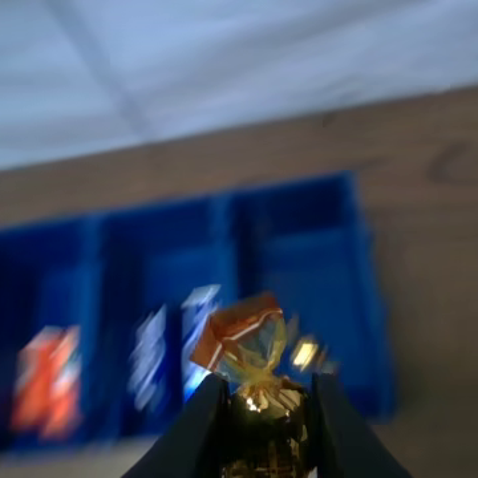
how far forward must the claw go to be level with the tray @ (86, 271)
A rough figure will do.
19 centimeters
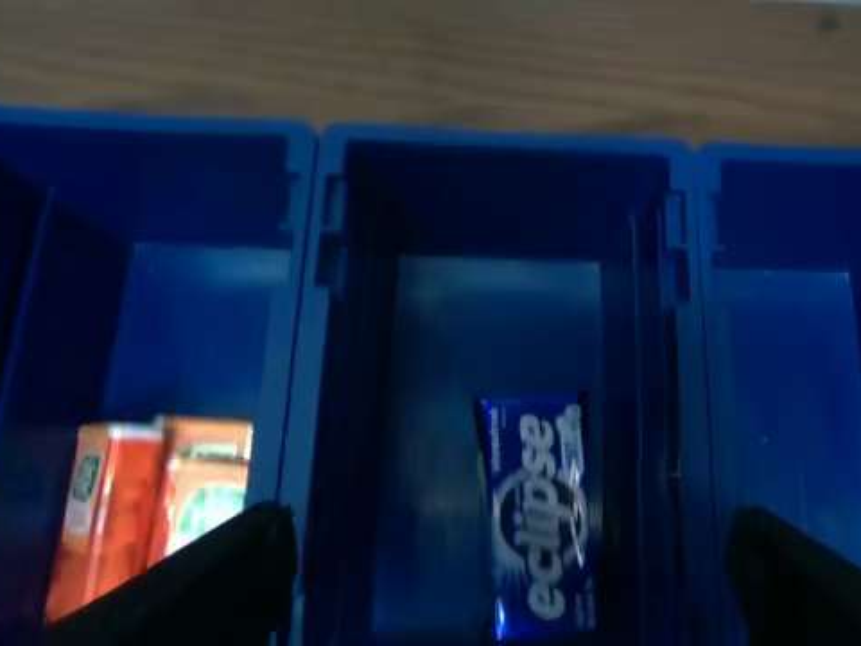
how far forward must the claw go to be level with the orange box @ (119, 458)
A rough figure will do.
7 centimeters
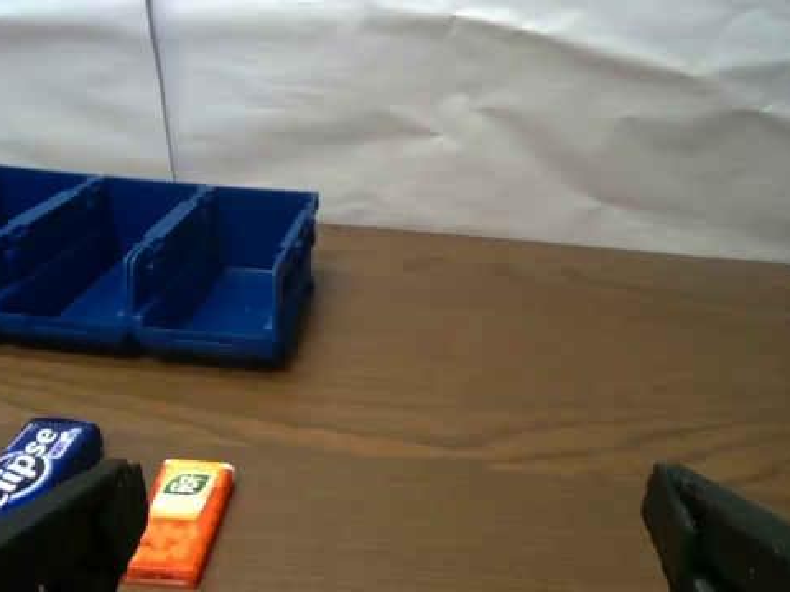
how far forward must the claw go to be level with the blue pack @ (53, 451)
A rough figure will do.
13 centimeters
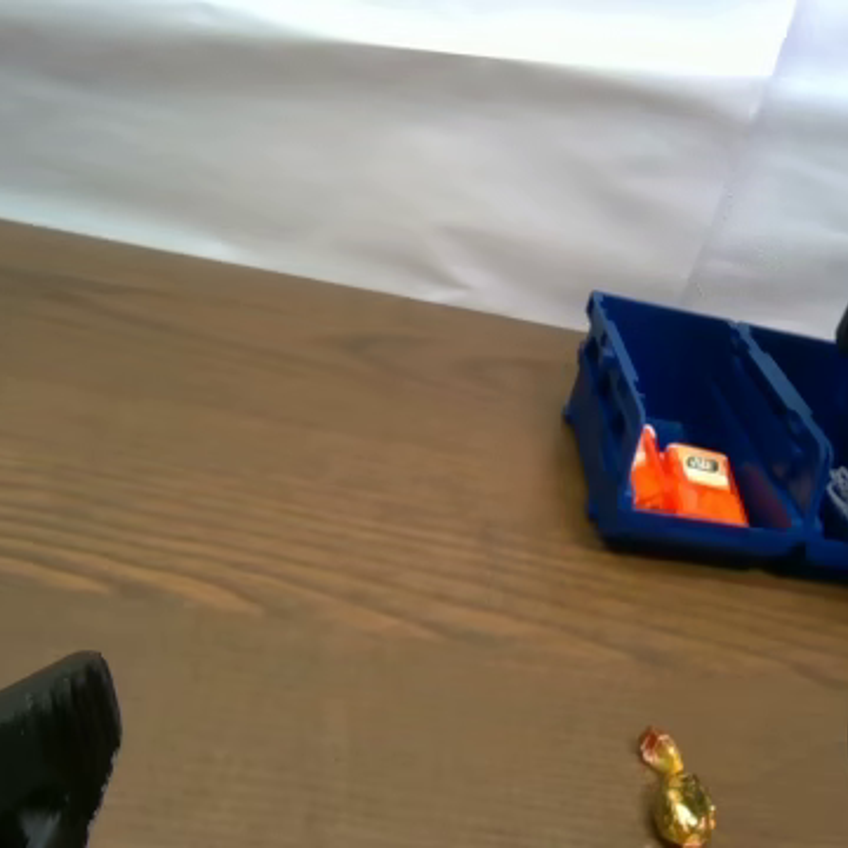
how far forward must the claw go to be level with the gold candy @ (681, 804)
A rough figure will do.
11 centimeters
